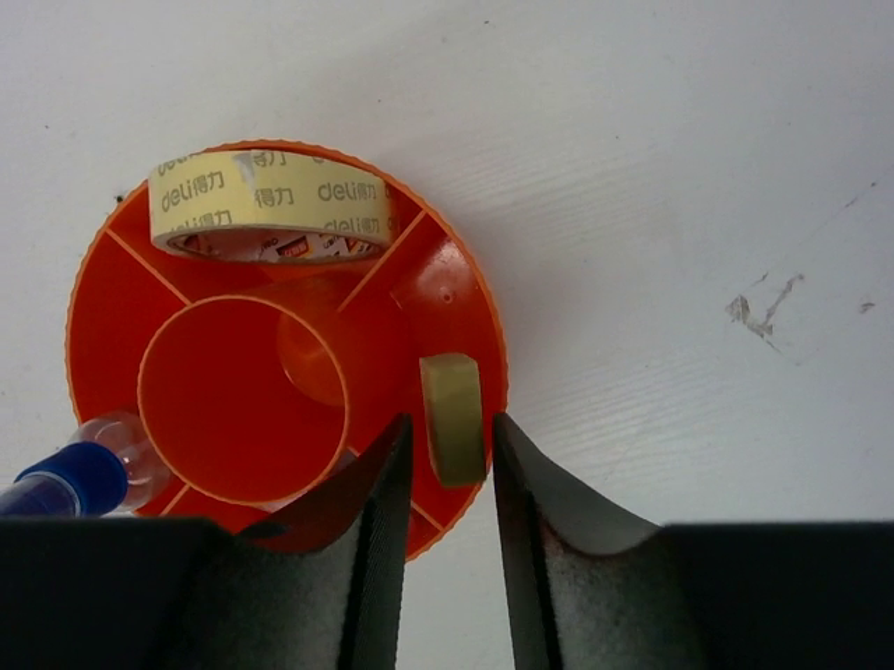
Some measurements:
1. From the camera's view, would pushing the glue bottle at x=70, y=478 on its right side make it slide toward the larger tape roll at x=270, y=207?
no
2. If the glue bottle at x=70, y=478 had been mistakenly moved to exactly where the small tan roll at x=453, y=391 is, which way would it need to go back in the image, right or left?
left
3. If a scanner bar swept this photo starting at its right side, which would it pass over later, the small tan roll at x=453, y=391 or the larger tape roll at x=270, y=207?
the larger tape roll
